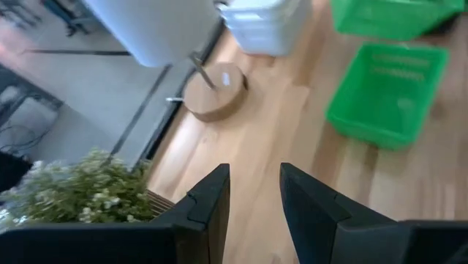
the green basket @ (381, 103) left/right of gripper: Right
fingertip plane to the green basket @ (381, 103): 28.4 centimetres
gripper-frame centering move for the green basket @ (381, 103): 22.8 centimetres to the right / 2.9 centimetres down
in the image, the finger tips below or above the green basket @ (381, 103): Below
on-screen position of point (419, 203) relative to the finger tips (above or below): Below
